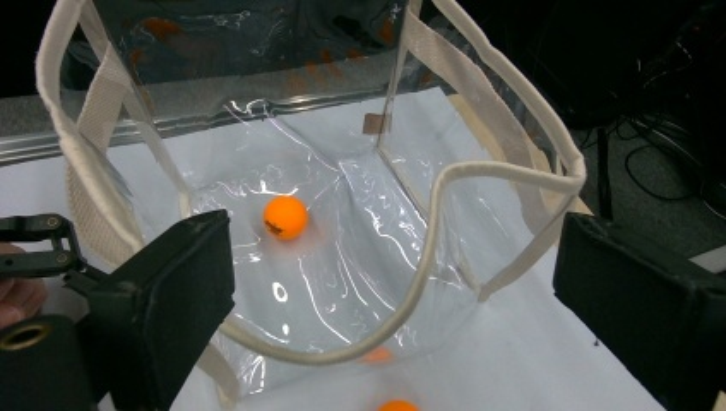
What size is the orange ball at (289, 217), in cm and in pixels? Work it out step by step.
True size: about 3.9 cm
Edges: (264, 217), (307, 217)
Size in the image = 307 - 264 = 43 px
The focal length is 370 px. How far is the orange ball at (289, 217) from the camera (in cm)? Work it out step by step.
Depth = focal length * true size / size in the image = 370 * 3.9 / 43 = 33.6 cm
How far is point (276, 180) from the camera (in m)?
0.380
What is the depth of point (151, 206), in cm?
35.5
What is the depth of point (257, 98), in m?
0.351
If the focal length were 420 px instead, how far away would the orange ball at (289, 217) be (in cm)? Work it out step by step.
Depth = focal length * true size / size in the image = 420 * 3.9 / 43 = 38.1 cm
